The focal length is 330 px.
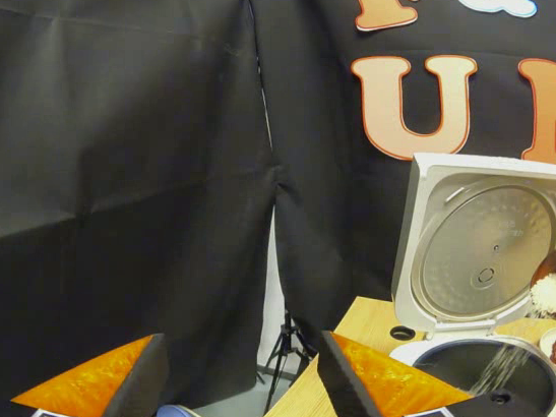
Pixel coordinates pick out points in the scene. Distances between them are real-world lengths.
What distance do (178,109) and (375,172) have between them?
57.3cm

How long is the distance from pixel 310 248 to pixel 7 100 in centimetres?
96.9

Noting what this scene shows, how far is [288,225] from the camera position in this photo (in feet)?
3.588

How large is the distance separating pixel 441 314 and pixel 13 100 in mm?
699

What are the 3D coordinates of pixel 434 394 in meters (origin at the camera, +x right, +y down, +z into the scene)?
(0.056, 0.070, 0.084)

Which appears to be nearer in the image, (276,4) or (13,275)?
(13,275)

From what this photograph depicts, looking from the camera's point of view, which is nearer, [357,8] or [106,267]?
[106,267]

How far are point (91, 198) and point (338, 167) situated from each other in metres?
0.724

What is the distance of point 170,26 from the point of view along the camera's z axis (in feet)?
2.023

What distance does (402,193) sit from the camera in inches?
33.99

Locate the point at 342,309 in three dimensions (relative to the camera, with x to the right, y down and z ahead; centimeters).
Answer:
(24.1, 41.6, 112.1)

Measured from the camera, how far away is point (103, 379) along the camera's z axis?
89 millimetres

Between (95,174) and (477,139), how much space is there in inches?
33.68

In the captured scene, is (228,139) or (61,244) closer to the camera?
(61,244)

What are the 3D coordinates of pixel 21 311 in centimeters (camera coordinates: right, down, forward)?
(-39.5, 18.8, 36.8)

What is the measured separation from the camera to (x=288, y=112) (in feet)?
3.267

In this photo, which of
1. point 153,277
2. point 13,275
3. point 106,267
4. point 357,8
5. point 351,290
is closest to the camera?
point 13,275

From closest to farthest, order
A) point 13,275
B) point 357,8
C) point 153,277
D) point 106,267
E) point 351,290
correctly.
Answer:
point 13,275 → point 106,267 → point 153,277 → point 357,8 → point 351,290

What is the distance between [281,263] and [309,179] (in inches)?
14.10

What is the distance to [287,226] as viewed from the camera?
109.7 cm

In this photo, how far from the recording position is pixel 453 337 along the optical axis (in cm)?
37.9

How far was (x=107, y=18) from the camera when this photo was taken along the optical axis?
464 mm

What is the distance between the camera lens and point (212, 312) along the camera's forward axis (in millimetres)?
873
